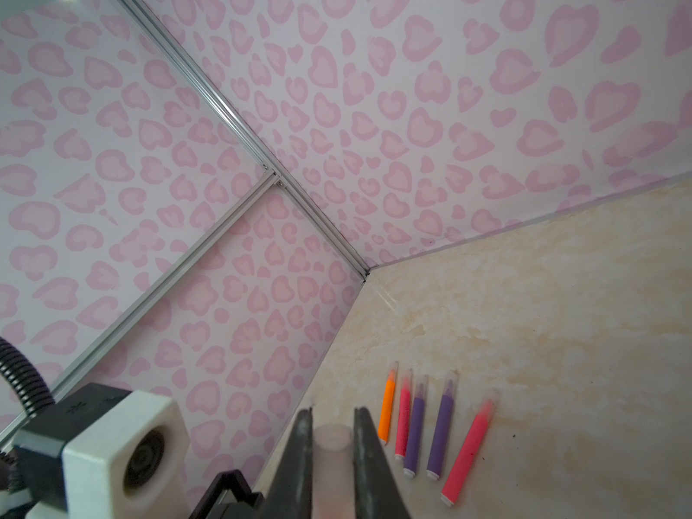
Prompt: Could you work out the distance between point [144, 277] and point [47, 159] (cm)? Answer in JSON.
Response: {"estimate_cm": 27.7}

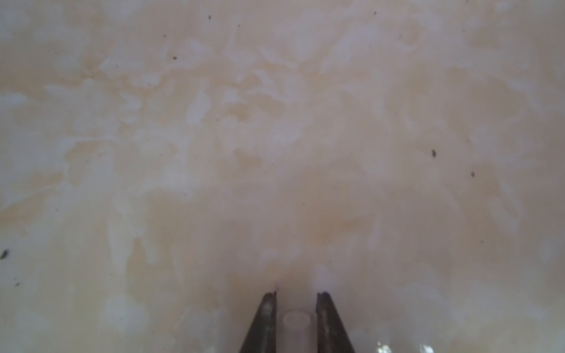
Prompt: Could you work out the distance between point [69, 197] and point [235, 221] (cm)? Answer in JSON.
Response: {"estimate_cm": 6.7}

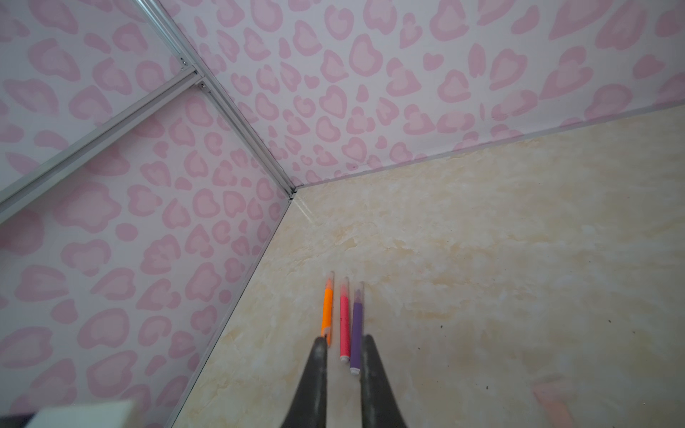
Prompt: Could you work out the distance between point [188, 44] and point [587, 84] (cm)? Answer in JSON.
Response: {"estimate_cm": 83.7}

